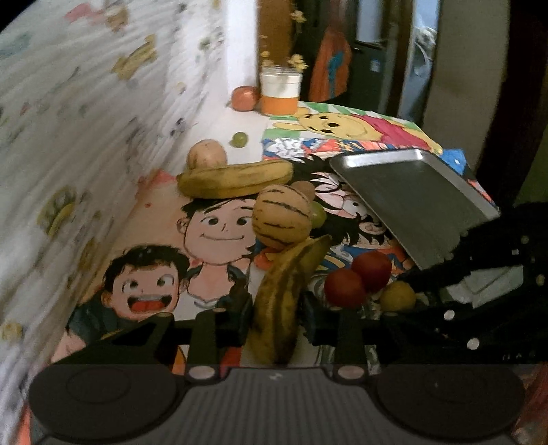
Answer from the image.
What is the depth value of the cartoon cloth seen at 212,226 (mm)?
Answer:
Close to 235 millimeters.
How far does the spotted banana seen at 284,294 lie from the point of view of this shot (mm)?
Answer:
I'd say 149 millimeters.
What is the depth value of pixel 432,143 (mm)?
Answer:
The camera is 457 millimeters from pixel 432,143.
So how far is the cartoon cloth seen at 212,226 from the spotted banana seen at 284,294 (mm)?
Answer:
About 117 millimeters.
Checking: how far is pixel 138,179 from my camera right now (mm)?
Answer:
That's 209 millimeters.
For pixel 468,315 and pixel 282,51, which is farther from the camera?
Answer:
That would be pixel 282,51.
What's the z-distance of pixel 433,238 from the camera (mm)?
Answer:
About 233 millimeters from the camera.
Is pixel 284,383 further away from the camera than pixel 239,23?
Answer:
No.
